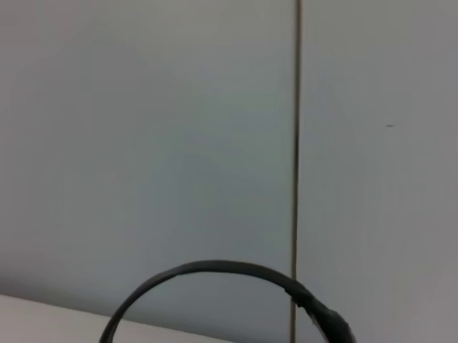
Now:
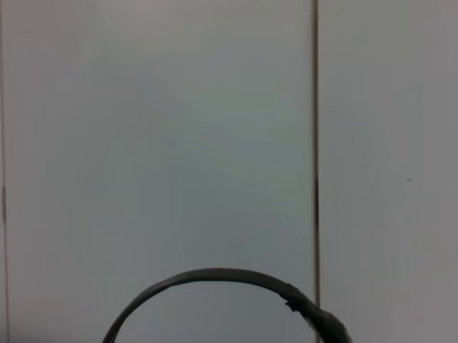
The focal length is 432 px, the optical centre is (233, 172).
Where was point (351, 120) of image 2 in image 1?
[335, 64]
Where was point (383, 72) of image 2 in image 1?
[371, 14]
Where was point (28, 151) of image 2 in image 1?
[7, 91]
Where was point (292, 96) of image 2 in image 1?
[277, 38]
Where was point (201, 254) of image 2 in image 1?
[182, 198]
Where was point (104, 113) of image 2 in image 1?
[83, 53]
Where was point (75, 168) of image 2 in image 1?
[55, 110]
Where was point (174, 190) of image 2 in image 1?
[156, 134]
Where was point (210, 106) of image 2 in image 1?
[192, 47]
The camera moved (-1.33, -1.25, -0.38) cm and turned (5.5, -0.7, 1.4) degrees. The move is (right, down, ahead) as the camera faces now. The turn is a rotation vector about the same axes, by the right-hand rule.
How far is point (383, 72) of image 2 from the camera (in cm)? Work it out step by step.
In image 1: (371, 14)
Lens distortion: small
Without the rotation = (371, 14) rotated by (-5.5, 0.7, -1.4) degrees = (369, 56)
Disparity in y = 56 - 72 = -16 px
Pixels from centre = 56 - 172 = -116 px
Depth = (focal length × move down - pixels from centre × move ahead) / disparity = (432 × (-1.25) - (-116) × (-0.38)) / (-16) = (-540 - 44.08) / (-16) = -584.08 / (-16) = 36.5 cm
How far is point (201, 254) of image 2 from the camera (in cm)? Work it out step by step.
In image 1: (182, 198)
Lens distortion: small
Without the rotation = (182, 198) rotated by (-5.5, 0.7, -1.4) degrees = (188, 241)
Disparity in x = 188 - 201 = -13 px
Pixels from centre = 188 - 233 = -45 px
Depth = (focal length × move right - pixels from centre × move ahead) / disparity = (432 × (-1.33) - (-45) × (-0.38)) / (-13) = (-574.56 - 17.1) / (-13) = -591.66 / (-13) = 45.5 cm
